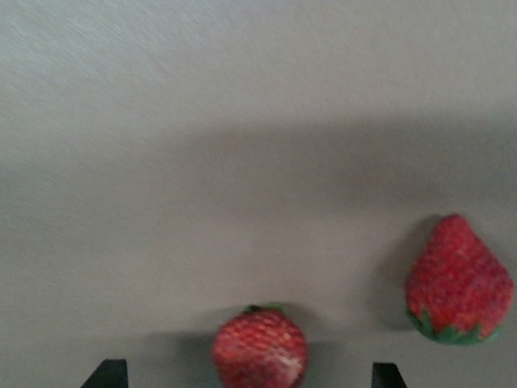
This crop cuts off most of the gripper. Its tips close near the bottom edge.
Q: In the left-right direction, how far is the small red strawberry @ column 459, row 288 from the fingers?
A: 6.1 cm right or so.
